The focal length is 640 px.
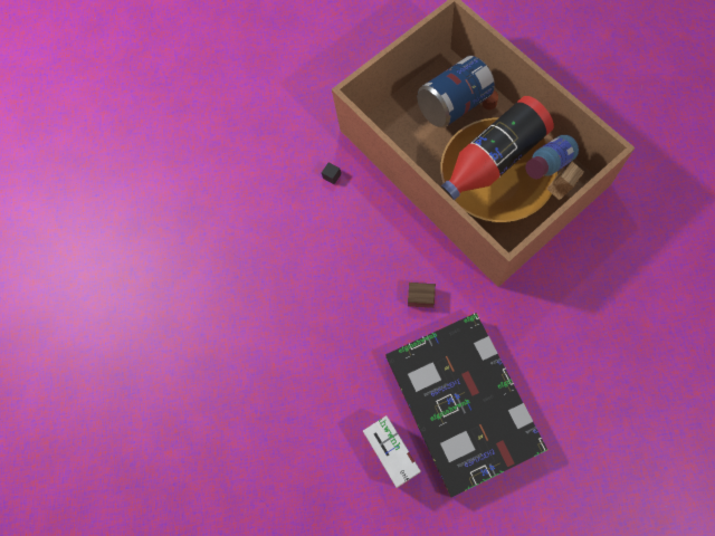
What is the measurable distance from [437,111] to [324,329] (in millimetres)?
386

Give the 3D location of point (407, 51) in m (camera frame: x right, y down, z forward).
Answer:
(0.081, -0.351, 1.031)

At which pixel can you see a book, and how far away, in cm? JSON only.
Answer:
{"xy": [465, 404], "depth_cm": 89.6}

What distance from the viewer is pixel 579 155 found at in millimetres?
1020

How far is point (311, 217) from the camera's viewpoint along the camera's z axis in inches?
41.11

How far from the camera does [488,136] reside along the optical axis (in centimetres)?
94.2

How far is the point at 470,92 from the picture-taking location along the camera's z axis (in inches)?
39.17

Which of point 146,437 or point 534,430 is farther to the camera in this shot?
point 146,437

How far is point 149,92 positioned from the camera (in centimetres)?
114.9

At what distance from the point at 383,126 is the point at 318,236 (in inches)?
8.80

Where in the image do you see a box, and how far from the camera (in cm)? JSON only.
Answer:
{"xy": [391, 451], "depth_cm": 86.4}

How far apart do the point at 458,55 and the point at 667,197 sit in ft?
1.414

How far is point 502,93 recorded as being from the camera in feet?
3.557

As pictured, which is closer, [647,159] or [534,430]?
[534,430]

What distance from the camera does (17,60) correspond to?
1.194 m

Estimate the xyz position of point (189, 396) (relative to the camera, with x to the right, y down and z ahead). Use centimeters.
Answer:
(-24.9, 19.2, 96.6)

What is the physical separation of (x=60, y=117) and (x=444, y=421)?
32.95 inches

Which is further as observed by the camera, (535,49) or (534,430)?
(535,49)

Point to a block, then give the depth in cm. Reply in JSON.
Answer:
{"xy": [565, 180], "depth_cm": 92.7}

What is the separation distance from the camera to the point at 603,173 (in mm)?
896
